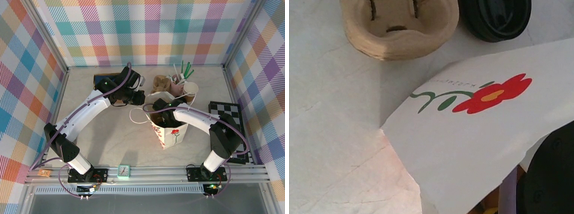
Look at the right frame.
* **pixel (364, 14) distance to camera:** 269 mm
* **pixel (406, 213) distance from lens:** 330 mm
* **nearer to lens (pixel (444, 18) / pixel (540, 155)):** pixel (540, 155)
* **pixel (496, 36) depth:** 350 mm
